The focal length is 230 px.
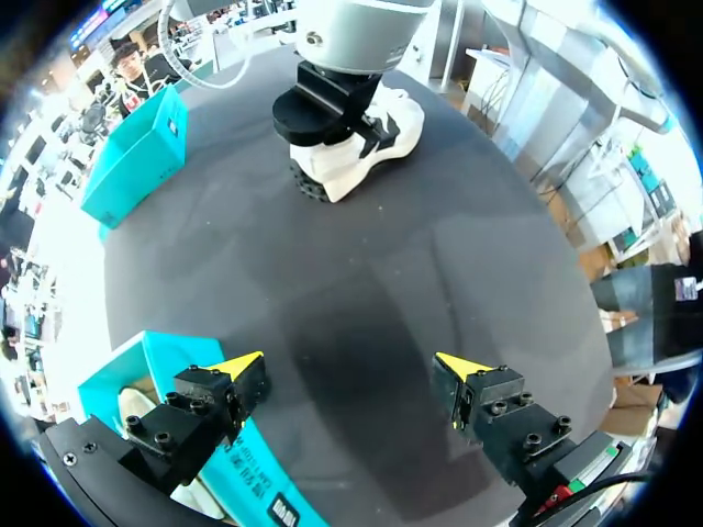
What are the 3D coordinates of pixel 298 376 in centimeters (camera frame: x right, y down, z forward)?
(-6.7, 13.9, 27.4)

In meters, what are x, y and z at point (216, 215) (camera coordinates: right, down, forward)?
(-0.233, -0.093, 0.353)

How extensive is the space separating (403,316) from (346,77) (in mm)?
282

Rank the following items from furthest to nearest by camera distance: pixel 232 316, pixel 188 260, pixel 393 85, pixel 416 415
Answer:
pixel 393 85
pixel 188 260
pixel 232 316
pixel 416 415

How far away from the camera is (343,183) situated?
32.5 centimetres

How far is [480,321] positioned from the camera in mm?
285

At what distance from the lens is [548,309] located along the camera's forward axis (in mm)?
281

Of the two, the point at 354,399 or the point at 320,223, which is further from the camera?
the point at 320,223

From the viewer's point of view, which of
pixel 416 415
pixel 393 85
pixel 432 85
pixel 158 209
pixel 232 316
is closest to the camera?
pixel 416 415

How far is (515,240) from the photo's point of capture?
1.047ft

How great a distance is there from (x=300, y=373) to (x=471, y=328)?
238 millimetres

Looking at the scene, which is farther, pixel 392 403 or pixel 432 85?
pixel 432 85

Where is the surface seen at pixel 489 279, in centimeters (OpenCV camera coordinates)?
(20.8, 1.6, 30.2)

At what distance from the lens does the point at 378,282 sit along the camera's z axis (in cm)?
30.8

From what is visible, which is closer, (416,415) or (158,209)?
(416,415)

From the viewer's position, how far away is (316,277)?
0.313 m

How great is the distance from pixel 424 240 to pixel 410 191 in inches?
3.47

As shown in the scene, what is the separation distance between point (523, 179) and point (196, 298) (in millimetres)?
650

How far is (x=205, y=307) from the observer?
0.304m

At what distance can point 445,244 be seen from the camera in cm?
32.1

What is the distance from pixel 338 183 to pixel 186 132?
54.1 centimetres

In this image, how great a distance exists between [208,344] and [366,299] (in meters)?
0.227

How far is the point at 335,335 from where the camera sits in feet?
0.947
